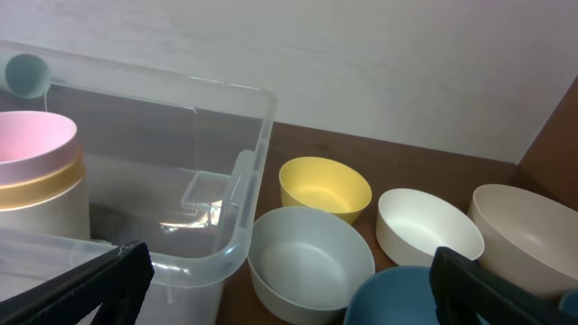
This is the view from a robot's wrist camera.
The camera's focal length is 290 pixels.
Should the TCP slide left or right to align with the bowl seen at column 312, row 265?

Right

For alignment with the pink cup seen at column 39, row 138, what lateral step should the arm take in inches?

Left: 7.3 inches

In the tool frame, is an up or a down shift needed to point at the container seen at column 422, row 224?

Down

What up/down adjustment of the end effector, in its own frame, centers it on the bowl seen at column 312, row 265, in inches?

Down: 6.0 inches

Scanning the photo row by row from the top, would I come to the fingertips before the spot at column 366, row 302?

Yes

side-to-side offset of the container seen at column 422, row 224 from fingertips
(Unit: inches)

Right: 7.0 inches

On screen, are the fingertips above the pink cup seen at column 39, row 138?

No

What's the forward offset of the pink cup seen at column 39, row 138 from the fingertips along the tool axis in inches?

Roughly 5.2 inches

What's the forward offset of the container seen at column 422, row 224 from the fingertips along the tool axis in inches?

Roughly 9.6 inches

